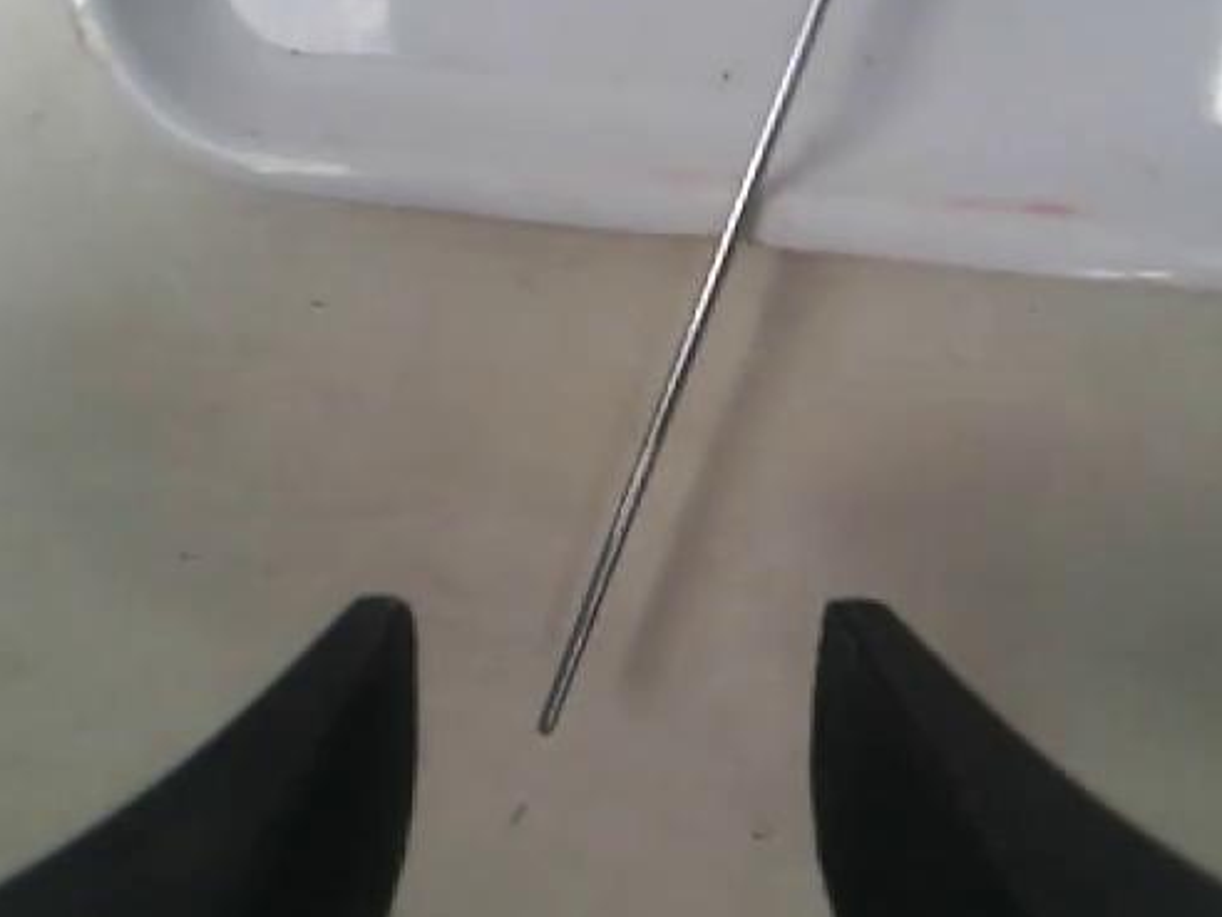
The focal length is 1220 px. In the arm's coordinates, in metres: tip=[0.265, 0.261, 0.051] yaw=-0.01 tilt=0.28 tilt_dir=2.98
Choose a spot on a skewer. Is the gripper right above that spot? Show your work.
Skewer: pixel (674, 388)
Going straight down, the gripper lands at: (733, 453)
Error right in the image ≈ -0.009 m
Error up in the image ≈ 0.009 m
Image right, in the arm's axes = (cos(yaw), sin(yaw)) = (cos(-0.01), sin(-0.01)) = (1.000, -0.010)
Image up, in the arm's axes = (-sin(yaw), cos(yaw)) = (0.010, 1.000)
Move = error right × image right + error up × image up = -0.009 × (1.000, -0.010) + 0.009 × (0.010, 1.000) = (-0.009, 0.009) m
Target = tip + move = (0.265, 0.261) + (-0.009, 0.009) = (0.256, 0.270) m
Distance to move = √((-0.009)² + 0.009²) = 0.013 m
Lined up (within 0.02 m)? 0.013 < 0.02, so yes
